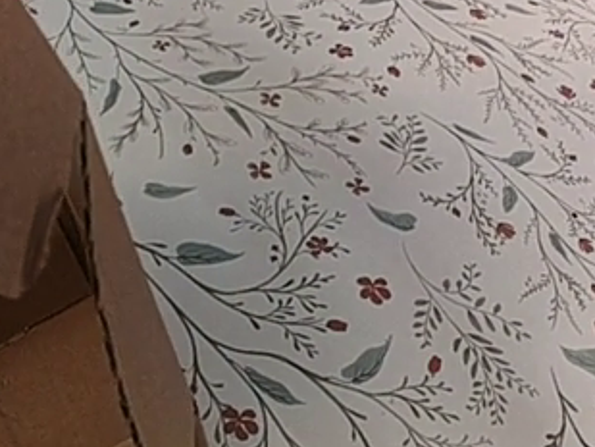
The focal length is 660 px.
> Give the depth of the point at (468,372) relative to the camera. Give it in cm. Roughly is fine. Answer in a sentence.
Relative to the camera, the point at (468,372) sits at a depth of 30 centimeters.
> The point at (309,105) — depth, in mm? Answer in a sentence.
The estimated depth of the point at (309,105) from the camera is 403 millimeters.
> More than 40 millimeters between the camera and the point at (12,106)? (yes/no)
yes
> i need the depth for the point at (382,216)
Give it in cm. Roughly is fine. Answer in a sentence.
From where the picture was taken, the point at (382,216) is about 35 centimeters away.
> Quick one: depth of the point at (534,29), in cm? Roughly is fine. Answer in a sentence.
The depth of the point at (534,29) is 52 centimeters.
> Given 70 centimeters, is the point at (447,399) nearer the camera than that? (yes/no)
yes
